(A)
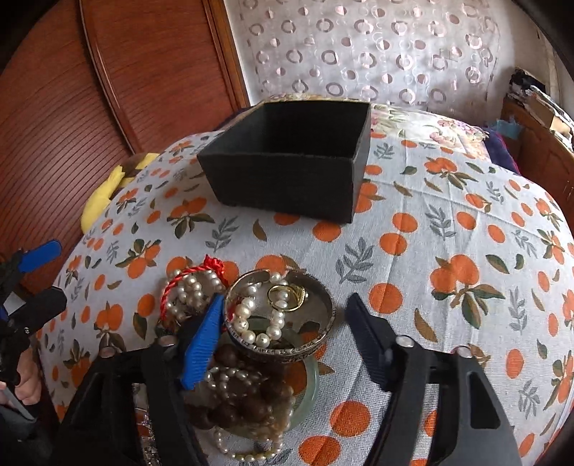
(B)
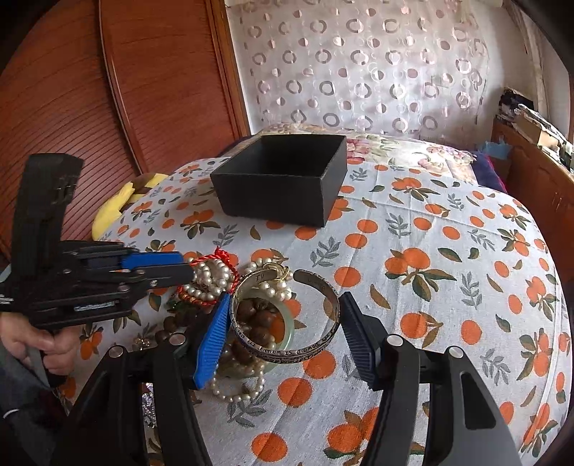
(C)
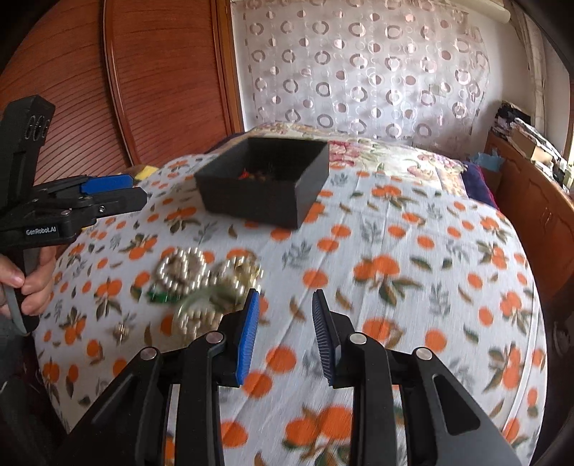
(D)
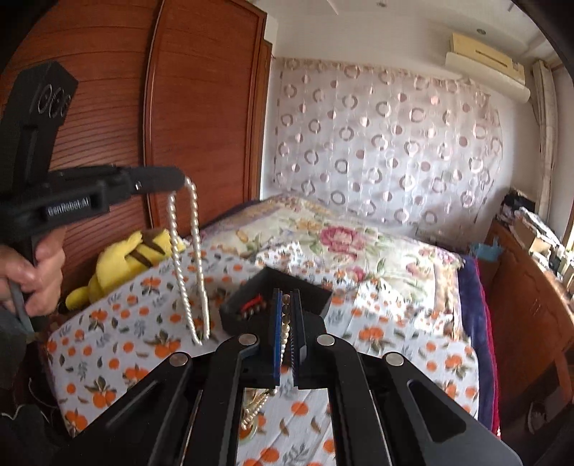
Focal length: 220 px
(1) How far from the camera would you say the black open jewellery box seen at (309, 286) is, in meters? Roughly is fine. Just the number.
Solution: 0.35
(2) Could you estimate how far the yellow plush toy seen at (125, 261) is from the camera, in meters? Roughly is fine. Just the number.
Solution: 0.51
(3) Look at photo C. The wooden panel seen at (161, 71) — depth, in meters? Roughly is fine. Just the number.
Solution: 0.67
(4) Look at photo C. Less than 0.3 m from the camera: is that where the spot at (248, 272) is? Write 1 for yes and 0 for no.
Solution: 1
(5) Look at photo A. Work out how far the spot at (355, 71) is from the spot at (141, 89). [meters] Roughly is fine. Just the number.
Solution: 1.65
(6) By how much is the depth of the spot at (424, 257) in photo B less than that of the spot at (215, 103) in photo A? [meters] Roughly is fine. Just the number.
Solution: 0.82
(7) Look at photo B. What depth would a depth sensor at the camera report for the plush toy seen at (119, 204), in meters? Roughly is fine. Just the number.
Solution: 0.48
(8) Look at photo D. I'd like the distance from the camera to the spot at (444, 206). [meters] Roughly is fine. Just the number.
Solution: 1.61
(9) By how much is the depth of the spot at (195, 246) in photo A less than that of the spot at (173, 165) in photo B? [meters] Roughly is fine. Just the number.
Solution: 0.74
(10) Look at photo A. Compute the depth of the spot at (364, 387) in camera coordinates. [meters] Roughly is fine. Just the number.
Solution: 0.09
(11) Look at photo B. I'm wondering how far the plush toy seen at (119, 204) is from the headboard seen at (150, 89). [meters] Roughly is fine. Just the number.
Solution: 0.61
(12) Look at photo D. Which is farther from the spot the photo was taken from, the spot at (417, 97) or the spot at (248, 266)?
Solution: spot at (417, 97)
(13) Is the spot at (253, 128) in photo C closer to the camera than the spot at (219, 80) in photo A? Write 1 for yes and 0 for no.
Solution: 0
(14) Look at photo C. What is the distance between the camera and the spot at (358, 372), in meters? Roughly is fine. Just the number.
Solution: 0.06
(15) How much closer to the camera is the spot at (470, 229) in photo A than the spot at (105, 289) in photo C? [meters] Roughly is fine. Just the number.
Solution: 0.05
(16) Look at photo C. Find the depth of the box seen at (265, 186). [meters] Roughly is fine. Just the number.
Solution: 0.20
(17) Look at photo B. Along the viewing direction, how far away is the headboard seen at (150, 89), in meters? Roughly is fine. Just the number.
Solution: 0.66
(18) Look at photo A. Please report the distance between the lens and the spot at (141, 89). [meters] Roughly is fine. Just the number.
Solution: 0.59
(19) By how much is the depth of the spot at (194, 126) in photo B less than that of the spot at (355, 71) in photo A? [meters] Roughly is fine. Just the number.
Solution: 0.43
